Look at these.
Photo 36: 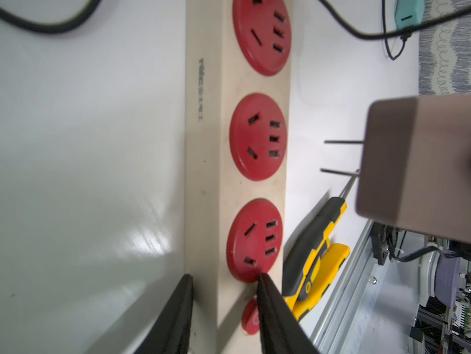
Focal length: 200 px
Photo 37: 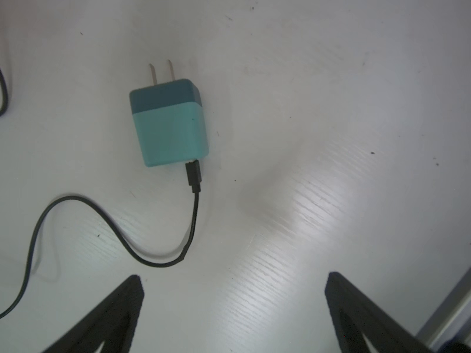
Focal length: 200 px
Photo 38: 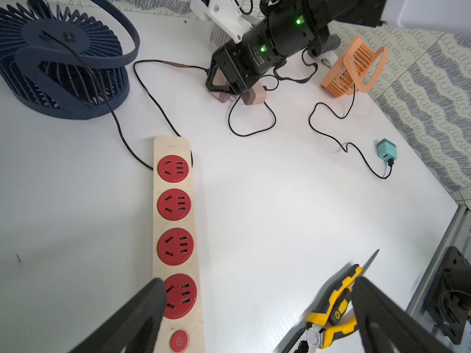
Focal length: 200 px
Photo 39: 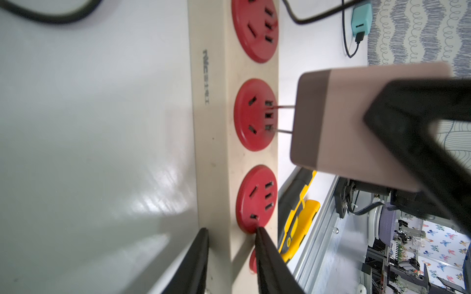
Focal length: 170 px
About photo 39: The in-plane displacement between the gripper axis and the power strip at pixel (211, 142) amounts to 0 inches left and 2 inches up.
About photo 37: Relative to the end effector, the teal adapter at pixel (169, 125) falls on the left.
